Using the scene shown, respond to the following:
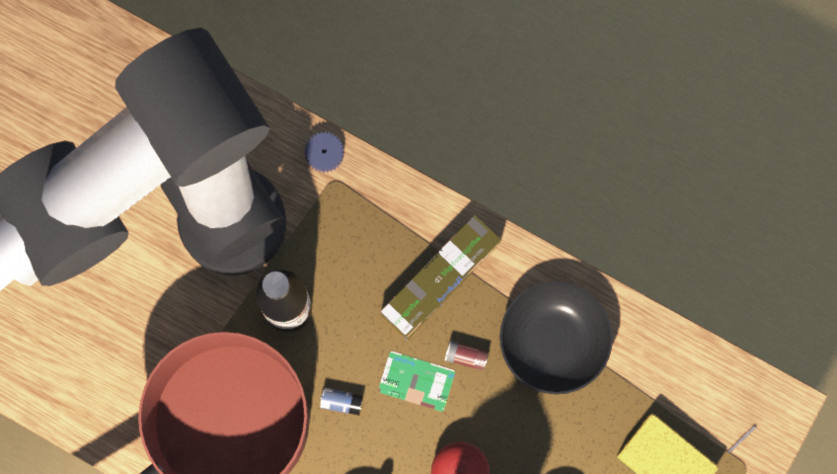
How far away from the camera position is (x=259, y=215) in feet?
7.05

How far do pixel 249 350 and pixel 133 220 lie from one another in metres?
0.22

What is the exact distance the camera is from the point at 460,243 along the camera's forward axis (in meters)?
2.30

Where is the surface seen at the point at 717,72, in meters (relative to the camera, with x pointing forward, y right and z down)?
(3.133, 0.509, -0.280)

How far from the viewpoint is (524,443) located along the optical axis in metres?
2.29

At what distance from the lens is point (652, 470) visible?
2.25 meters

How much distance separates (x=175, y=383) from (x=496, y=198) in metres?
0.94

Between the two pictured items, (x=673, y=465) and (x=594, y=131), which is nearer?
(x=673, y=465)

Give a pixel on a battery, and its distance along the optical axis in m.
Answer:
[342,401], 2.276 m

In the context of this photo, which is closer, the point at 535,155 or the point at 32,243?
the point at 32,243

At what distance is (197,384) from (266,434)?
0.347ft

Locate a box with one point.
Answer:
(440, 276)

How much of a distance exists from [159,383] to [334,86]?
99.0 cm

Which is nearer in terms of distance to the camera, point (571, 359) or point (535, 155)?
point (571, 359)

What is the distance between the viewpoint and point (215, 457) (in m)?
2.29

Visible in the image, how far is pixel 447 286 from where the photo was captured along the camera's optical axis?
2289mm

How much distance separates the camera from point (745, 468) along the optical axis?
2.29m

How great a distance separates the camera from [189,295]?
91.52 inches

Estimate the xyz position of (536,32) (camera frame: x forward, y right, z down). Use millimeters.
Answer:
(3142, 202, -350)
